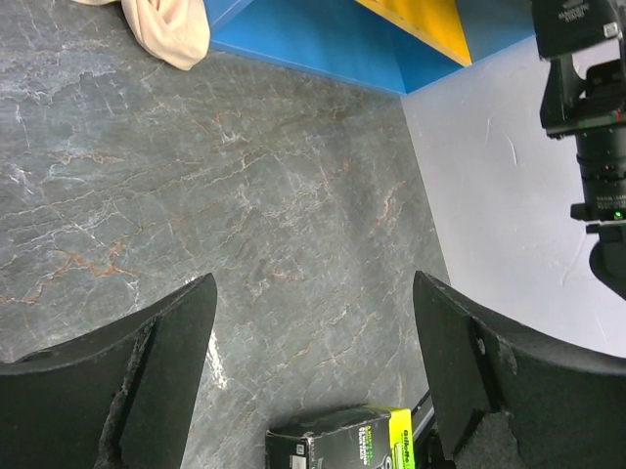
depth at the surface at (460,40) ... 25.6 inches.
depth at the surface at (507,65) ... 26.5 inches.
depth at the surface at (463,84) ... 28.3 inches.
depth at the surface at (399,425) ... 16.8 inches.
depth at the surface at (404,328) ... 23.0 inches.
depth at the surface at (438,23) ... 22.2 inches.
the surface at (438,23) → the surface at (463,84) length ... 7.3 inches.
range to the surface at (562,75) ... 13.6 inches.
